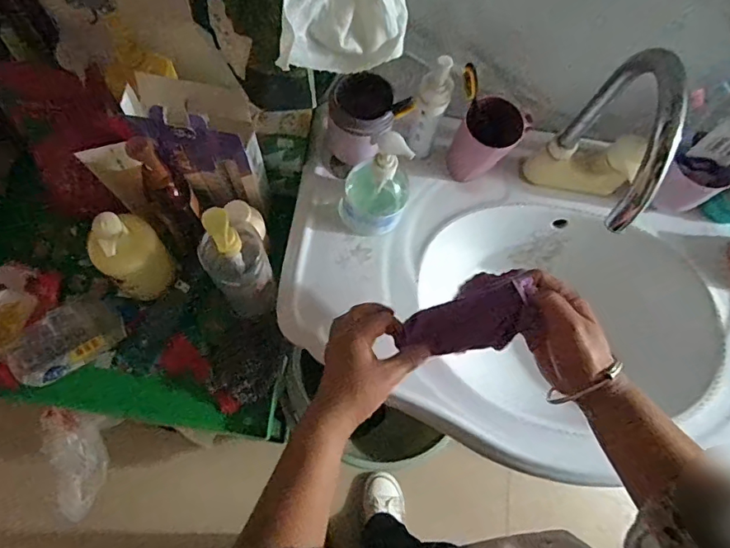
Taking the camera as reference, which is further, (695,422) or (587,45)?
(695,422)

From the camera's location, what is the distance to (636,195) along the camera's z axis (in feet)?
1.550

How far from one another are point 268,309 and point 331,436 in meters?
0.293

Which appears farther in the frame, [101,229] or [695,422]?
[695,422]

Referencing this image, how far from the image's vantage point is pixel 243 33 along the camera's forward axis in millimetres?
470

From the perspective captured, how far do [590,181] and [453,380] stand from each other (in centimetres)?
33.7

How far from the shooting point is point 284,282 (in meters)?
0.650

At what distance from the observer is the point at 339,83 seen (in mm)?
599

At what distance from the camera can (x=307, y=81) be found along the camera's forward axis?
20.85 inches

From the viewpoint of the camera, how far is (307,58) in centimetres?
46.2

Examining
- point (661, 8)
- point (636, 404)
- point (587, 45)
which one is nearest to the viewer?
point (636, 404)

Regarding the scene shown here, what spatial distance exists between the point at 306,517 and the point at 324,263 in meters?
0.345

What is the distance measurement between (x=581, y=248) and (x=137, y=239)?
635 millimetres

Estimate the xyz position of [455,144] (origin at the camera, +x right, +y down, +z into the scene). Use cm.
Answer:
(12.6, -18.3, 69.8)

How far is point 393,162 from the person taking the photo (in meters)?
0.577

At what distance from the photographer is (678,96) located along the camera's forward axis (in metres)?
0.439

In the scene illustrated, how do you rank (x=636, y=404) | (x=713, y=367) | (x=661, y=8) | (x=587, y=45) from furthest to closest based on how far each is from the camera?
(x=713, y=367)
(x=587, y=45)
(x=661, y=8)
(x=636, y=404)

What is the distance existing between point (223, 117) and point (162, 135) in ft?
0.258

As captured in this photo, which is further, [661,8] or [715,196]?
[715,196]

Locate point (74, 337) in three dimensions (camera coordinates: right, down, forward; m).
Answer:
(-0.408, 0.090, 0.650)

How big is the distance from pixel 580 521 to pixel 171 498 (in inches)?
44.26

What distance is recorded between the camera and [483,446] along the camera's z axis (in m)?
0.609

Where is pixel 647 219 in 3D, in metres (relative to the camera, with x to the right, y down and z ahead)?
(0.399, -0.078, 0.721)
